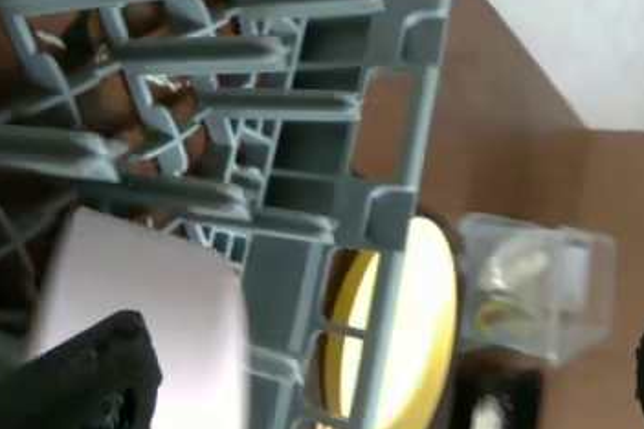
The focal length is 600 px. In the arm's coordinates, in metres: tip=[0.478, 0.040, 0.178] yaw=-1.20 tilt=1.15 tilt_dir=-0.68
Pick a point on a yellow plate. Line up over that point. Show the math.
Yellow plate: at (415, 367)
Going straight down, the gripper lands at: (42, 276)
Error right in the image ≈ 0.381 m
Error up in the image ≈ -0.163 m
Image right, in the arm's axes = (cos(yaw), sin(yaw)) = (cos(-1.20), sin(-1.20)) = (0.362, -0.932)
Image up, in the arm's axes = (-sin(yaw), cos(yaw)) = (0.932, 0.362)
Move = error right · image right + error up · image up = 0.381 · (0.362, -0.932) + (-0.163) · (0.932, 0.362) = (-0.014, -0.414) m
New position = tip + move = (0.478, 0.040) + (-0.014, -0.414) = (0.464, -0.374) m
Length of the move = √((-0.014)² + (-0.414)²) = 0.414 m
Lined up before the move (within 0.02 m)? 0.414 ≥ 0.02, so no
